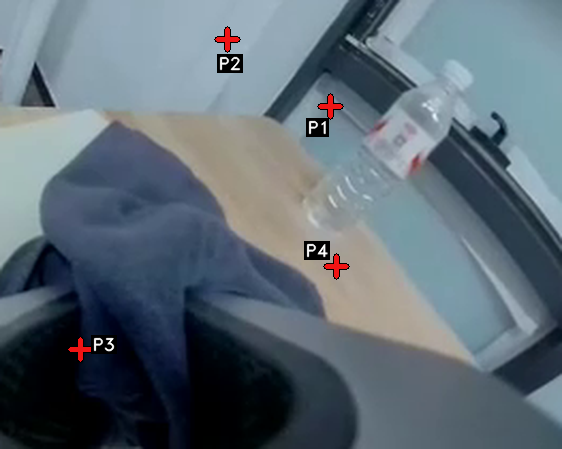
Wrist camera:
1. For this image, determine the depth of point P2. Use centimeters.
61.9
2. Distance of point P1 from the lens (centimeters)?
91.2
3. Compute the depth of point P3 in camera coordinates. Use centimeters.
9.6
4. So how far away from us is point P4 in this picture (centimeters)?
38.7
